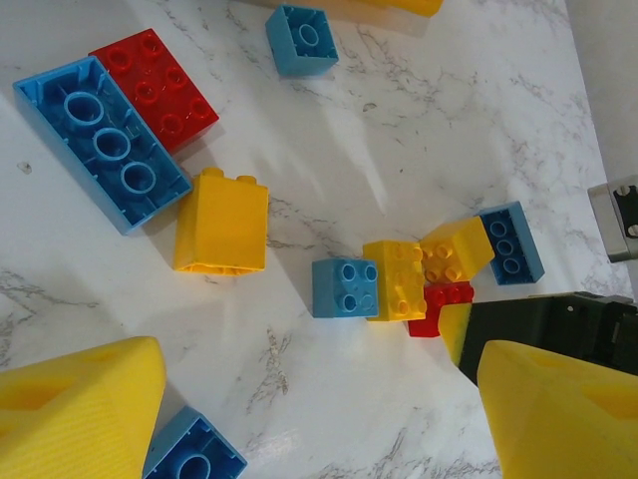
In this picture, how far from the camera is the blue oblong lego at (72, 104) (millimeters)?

around 149 mm

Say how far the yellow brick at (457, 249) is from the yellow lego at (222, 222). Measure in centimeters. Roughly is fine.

around 16 cm

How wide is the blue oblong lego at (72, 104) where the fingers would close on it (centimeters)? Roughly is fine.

around 4 cm

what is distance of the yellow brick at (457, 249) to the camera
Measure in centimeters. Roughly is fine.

around 25 cm

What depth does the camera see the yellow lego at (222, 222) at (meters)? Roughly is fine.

around 0.16 m

